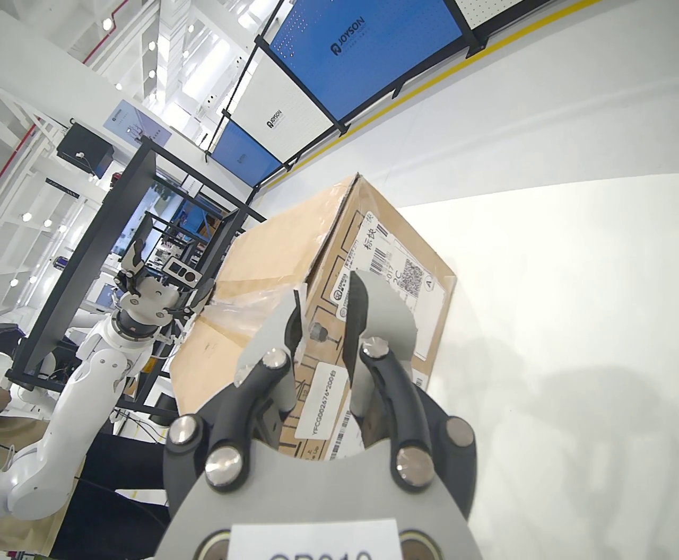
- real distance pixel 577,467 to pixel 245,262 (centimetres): 35.2
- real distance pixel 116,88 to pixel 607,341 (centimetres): 432.2
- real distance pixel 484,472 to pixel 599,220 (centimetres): 22.2
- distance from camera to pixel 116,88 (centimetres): 270.6
